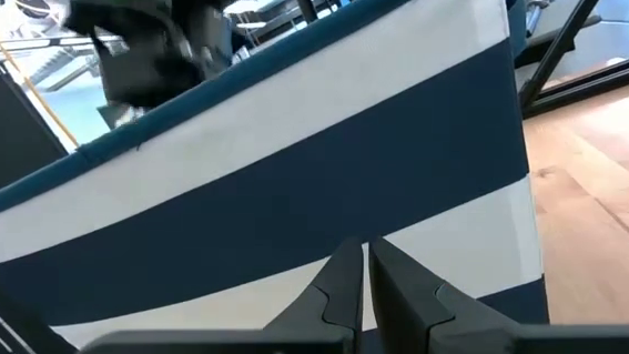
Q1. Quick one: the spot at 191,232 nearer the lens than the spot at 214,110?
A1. no

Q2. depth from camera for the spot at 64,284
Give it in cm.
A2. approximately 23.8 centimetres

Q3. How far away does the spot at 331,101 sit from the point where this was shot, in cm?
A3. approximately 16.1 centimetres

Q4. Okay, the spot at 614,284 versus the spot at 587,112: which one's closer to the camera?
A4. the spot at 614,284

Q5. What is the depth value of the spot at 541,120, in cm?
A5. approximately 57.7 centimetres

